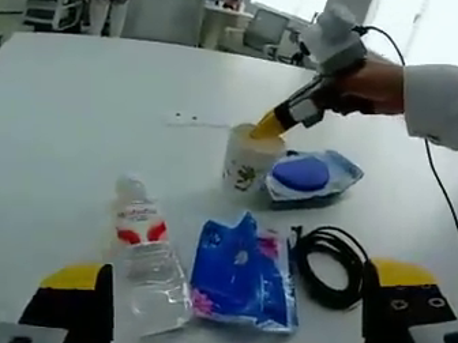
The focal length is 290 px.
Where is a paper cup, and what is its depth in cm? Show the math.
Pixel: (251, 157)
Edge pixels: (227, 152), (268, 170)
Apparent size = √((268 - 227)² + (170 - 152)²) = 45 px
Real size ≈ 5.5 cm
Distance = focal length × real size / apparent size = 290 × 5.5 / 45 = 35.4 cm
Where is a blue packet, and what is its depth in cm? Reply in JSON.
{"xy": [243, 285], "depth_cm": 25.8}
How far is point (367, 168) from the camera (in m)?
0.612
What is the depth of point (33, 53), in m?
0.616
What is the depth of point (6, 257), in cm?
19.7
